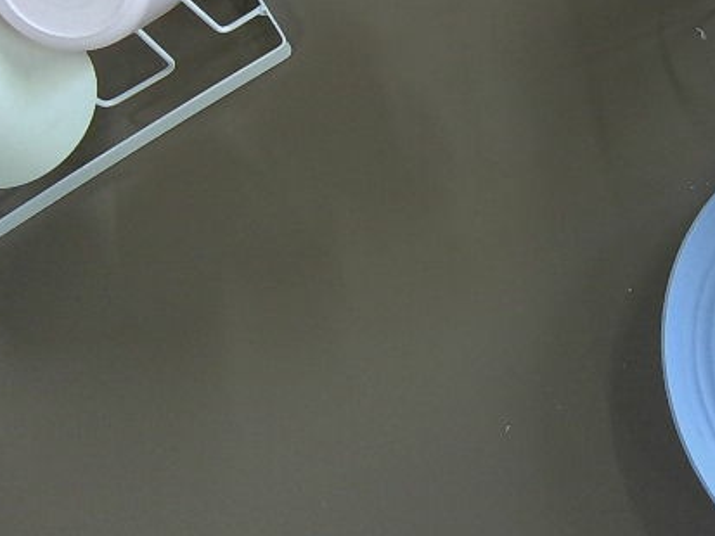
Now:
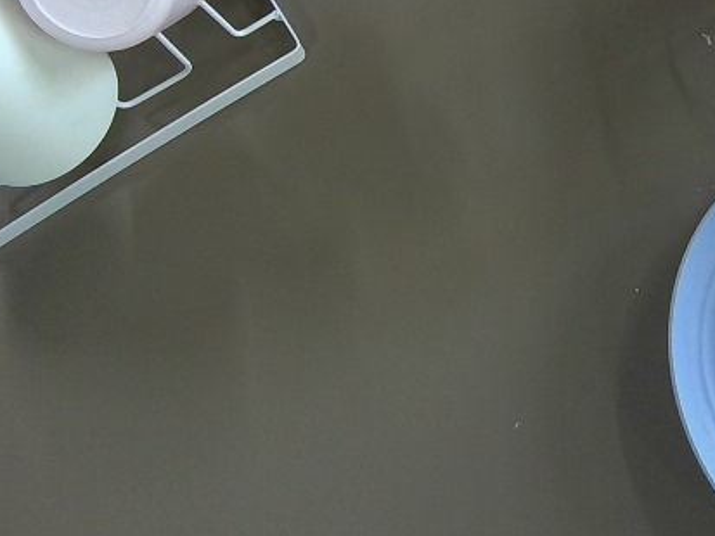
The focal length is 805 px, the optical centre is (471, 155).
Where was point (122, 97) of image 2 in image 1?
[102, 96]
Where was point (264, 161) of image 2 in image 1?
[249, 160]
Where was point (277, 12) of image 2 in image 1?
[262, 8]
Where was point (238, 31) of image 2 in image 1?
[222, 28]
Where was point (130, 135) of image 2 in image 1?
[112, 135]
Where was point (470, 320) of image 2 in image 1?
[460, 321]
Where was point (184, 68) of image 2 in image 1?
[167, 65]
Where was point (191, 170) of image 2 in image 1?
[175, 169]
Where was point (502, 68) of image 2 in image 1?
[493, 63]
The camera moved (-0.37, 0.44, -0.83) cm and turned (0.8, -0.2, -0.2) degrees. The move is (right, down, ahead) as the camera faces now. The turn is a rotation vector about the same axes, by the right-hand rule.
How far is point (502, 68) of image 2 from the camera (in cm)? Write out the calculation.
In image 1: (493, 63)
Lens distortion: small
Without the rotation = (493, 63) rotated by (-0.8, 0.2, 0.2) degrees = (496, 74)
Disparity in x = 496 - 502 = -6 px, too small to triangulate
Depth ≈ 45.0 cm
